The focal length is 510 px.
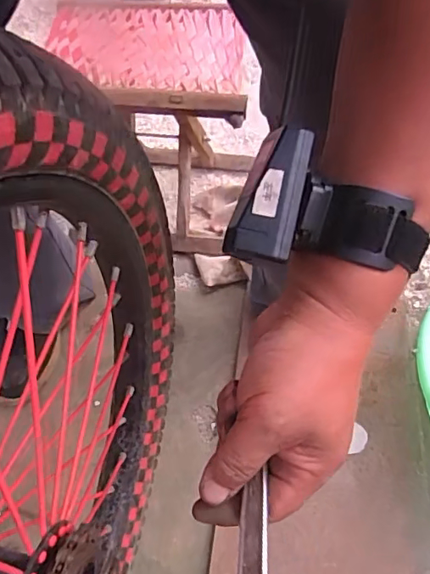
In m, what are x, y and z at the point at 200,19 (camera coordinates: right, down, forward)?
(-0.022, -0.390, 0.812)

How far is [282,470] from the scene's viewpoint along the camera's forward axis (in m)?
0.266

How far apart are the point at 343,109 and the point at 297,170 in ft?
0.145

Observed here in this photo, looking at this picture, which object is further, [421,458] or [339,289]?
[421,458]

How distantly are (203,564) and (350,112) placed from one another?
1.860ft

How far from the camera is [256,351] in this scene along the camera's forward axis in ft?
0.876

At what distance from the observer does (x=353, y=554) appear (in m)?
0.608

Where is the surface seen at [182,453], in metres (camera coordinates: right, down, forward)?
(-0.047, 0.246, 0.711)

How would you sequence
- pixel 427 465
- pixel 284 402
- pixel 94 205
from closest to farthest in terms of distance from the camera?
1. pixel 284 402
2. pixel 94 205
3. pixel 427 465

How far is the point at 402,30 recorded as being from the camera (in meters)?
0.256

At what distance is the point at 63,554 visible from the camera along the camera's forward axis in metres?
0.233

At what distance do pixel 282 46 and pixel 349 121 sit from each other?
7.02 inches

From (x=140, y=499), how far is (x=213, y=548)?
0.219 m

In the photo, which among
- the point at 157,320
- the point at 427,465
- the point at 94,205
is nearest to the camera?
the point at 94,205

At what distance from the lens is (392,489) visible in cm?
66.0

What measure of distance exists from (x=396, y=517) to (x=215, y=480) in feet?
1.604

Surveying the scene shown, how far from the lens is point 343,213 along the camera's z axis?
26.0 cm

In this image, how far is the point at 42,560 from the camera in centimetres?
23.5

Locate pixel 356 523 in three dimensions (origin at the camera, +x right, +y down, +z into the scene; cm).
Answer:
(18.6, 31.2, 63.1)

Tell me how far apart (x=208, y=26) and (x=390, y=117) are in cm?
63.5

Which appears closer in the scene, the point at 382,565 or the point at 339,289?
the point at 339,289

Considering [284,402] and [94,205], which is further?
[94,205]

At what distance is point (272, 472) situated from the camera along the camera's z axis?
269 mm
